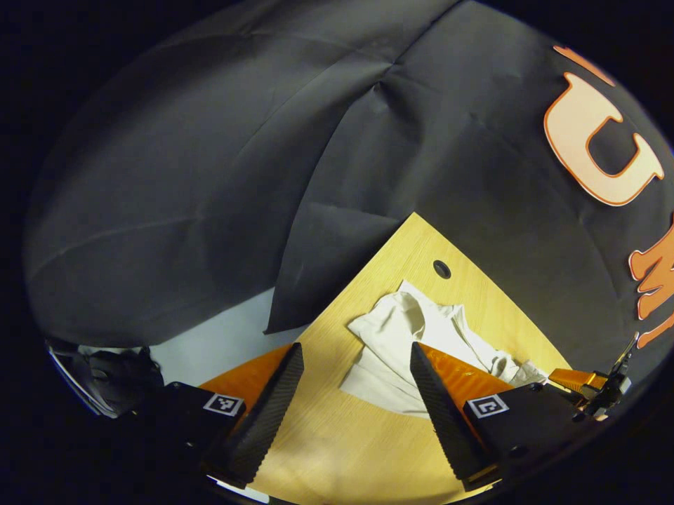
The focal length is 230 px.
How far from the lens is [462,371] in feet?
0.309

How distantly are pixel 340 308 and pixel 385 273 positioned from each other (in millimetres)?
128

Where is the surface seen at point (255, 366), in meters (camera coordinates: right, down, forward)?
(-0.049, 0.074, 0.109)

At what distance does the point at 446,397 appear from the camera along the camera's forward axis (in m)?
0.075

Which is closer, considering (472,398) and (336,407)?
(472,398)

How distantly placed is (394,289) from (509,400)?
0.321 metres

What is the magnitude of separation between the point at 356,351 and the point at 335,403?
8.6 cm

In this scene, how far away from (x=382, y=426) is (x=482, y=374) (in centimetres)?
20.5

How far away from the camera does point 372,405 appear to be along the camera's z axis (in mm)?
216

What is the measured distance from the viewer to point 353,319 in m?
0.304

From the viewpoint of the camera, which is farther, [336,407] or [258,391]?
[336,407]

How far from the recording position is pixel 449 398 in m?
0.073

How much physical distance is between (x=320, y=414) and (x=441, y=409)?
189 millimetres

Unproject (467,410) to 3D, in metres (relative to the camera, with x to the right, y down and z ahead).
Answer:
(0.053, 0.076, 0.059)

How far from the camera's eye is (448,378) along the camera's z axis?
0.091m

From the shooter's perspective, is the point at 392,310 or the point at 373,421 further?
the point at 392,310

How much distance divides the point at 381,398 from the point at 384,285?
0.693 ft

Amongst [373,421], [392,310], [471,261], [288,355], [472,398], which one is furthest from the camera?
[471,261]

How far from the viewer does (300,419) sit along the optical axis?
0.604 ft

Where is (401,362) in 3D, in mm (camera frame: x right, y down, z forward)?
(85, 169, 260)

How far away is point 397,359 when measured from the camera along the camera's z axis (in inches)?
10.34

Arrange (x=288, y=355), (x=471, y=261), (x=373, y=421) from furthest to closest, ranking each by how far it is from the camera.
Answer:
(x=471, y=261) > (x=373, y=421) > (x=288, y=355)

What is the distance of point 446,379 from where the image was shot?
9.1 centimetres
